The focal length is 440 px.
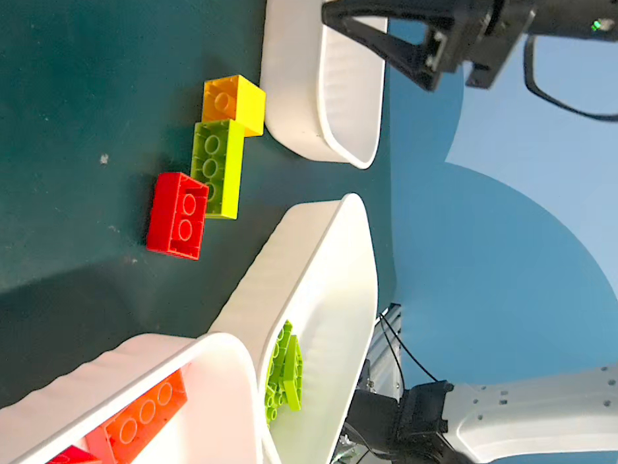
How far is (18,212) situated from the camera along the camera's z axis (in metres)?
0.19

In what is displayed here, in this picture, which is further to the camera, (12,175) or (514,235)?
(514,235)

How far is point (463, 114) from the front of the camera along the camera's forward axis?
79.0 cm

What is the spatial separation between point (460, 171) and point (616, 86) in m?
0.22

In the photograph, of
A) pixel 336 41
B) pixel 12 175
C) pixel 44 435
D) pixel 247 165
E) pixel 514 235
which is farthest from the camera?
pixel 514 235

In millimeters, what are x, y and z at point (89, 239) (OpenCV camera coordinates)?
(-123, 5, 229)

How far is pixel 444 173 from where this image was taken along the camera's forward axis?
816 millimetres

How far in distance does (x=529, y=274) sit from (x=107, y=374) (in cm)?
73.7

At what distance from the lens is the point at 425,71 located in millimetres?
269

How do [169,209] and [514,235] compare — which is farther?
[514,235]

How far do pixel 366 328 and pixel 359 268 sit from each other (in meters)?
0.06

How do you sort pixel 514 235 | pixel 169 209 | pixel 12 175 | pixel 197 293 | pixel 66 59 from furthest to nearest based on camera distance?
pixel 514 235, pixel 197 293, pixel 169 209, pixel 66 59, pixel 12 175

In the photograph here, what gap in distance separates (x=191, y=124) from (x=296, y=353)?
230 millimetres

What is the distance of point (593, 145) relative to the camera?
0.74 metres

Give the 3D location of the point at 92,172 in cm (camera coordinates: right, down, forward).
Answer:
(-12.1, -3.0, 22.7)

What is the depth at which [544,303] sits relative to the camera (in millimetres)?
798

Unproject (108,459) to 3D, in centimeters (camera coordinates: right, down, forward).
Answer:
(-10.7, 11.3, 22.3)

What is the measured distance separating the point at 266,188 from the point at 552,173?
535 millimetres

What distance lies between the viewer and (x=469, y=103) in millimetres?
784

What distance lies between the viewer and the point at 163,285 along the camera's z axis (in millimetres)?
287

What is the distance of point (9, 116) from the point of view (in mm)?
182

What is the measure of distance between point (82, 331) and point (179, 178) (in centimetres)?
10.0

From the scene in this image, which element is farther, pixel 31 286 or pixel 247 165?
pixel 247 165
